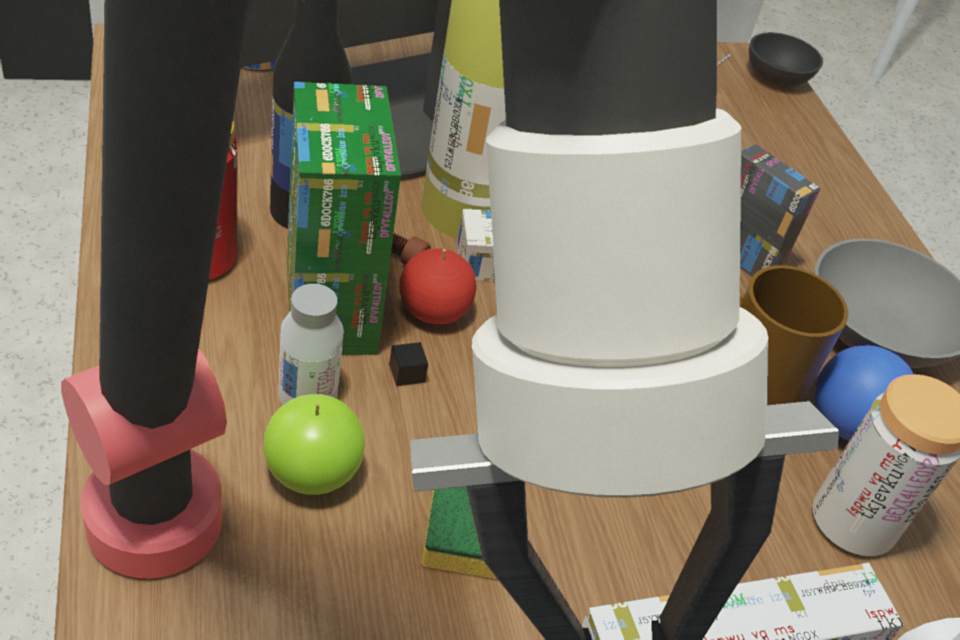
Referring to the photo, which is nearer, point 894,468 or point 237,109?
point 894,468

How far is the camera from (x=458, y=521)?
0.703 m

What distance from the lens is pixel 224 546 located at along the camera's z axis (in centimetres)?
69.3

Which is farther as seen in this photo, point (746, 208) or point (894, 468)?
point (746, 208)

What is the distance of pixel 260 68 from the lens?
1.066 meters

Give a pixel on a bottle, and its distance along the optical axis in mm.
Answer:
(310,345), 731 mm

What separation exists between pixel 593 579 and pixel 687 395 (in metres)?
0.504

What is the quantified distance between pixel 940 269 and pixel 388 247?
49.9cm

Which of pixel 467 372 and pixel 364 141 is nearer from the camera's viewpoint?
pixel 364 141

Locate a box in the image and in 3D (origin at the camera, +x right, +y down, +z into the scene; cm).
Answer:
(770,209), at (24.4, -9.3, 92.0)

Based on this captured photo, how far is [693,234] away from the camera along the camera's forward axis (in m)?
0.237

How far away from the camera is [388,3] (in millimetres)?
943

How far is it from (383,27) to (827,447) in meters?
0.760

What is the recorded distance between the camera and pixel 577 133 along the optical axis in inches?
9.22

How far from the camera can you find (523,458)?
0.832 feet

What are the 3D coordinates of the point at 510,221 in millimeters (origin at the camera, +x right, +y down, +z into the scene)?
(7, -22, 247)

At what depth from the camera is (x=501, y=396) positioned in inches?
10.00

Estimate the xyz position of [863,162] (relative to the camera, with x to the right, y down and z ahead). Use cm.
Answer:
(39.4, -16.2, 112.4)

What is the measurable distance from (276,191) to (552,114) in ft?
2.261
